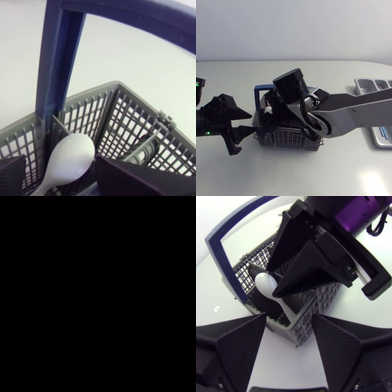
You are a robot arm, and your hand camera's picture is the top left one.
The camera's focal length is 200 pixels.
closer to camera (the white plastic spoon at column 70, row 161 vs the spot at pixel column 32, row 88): the white plastic spoon at column 70, row 161
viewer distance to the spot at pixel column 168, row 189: 5.1 cm
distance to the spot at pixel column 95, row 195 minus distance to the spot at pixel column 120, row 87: -6.2 cm
